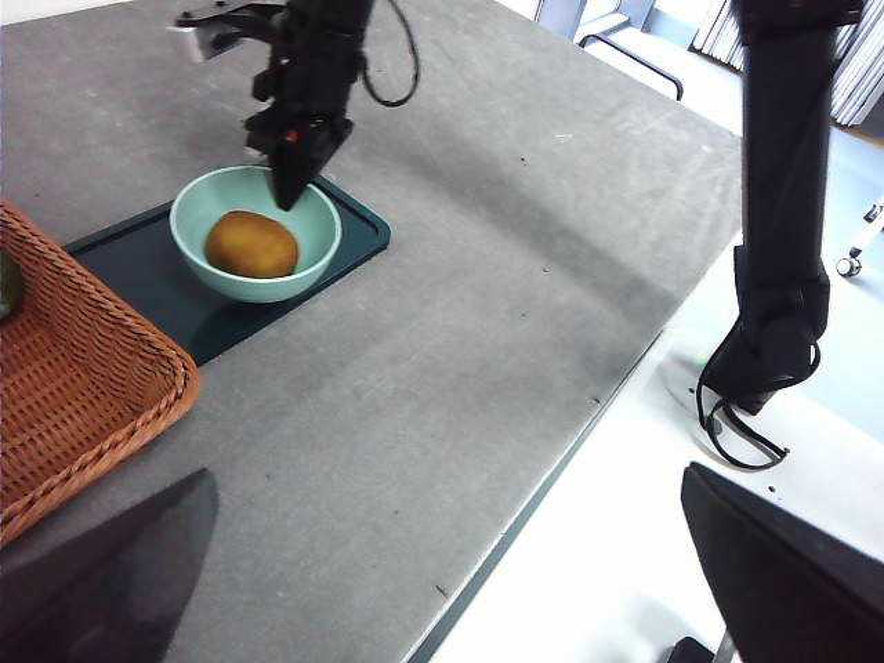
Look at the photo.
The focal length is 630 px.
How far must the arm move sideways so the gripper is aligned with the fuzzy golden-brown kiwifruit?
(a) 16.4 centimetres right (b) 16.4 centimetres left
b
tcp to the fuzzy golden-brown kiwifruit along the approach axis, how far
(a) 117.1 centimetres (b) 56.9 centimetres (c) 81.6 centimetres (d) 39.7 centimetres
d
